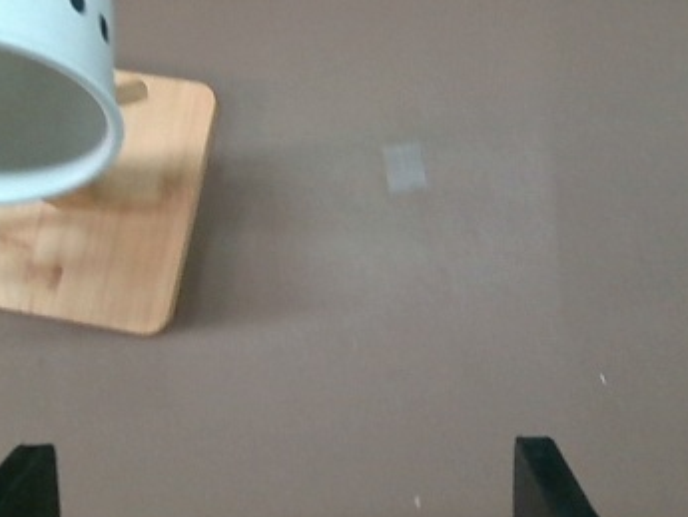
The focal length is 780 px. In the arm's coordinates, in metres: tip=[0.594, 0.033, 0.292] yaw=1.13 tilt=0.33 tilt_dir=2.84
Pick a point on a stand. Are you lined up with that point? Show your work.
Stand: pixel (120, 242)
Going straight down, the gripper lands at: (349, 390)
Gap right in the picture ≈ -0.138 m
Gap up in the picture ≈ 0.089 m
Picture right, in the arm's axes = (cos(yaw), sin(yaw)) = (cos(1.13), sin(1.13)) = (0.427, 0.904)
Picture up, in the arm's axes = (-sin(yaw), cos(yaw)) = (-0.904, 0.427)
Move = gap right × picture right + gap up × picture up = -0.138 × (0.427, 0.904) + 0.089 × (-0.904, 0.427) = (-0.139, -0.087) m
Target = tip + move = (0.594, 0.033) + (-0.139, -0.087) = (0.455, -0.054) m
Distance to move = √((-0.139)² + (-0.087)²) = 0.164 m
Lined up (within 0.02 m)? 0.164 ≥ 0.02, so no
